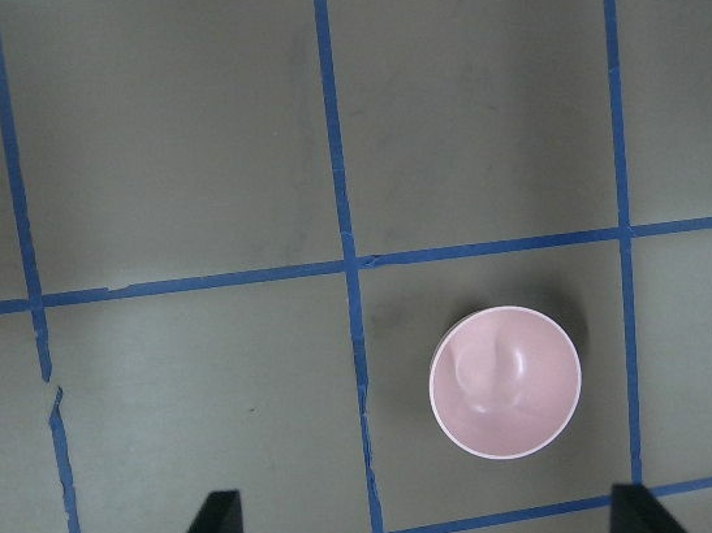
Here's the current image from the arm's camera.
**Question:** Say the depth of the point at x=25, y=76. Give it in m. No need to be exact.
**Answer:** The point at x=25, y=76 appears at a camera distance of 0.46 m.

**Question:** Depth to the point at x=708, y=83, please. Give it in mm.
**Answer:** The point at x=708, y=83 sits 504 mm from the camera.

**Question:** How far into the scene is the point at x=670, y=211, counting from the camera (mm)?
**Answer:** In this image, the depth of the point at x=670, y=211 is roughly 509 mm.

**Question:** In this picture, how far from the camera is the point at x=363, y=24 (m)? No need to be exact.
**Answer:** From where the picture was taken, the point at x=363, y=24 is about 0.48 m away.

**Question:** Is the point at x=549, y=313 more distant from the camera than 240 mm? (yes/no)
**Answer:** Yes.

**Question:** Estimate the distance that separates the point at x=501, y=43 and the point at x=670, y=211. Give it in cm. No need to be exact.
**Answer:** A straight line from the point at x=501, y=43 to the point at x=670, y=211 would be 20 cm long.

